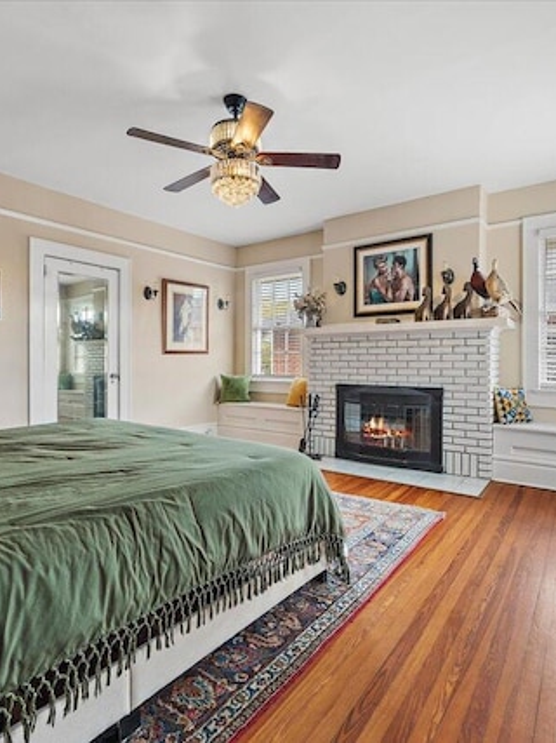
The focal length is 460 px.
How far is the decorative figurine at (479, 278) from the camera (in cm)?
403.1
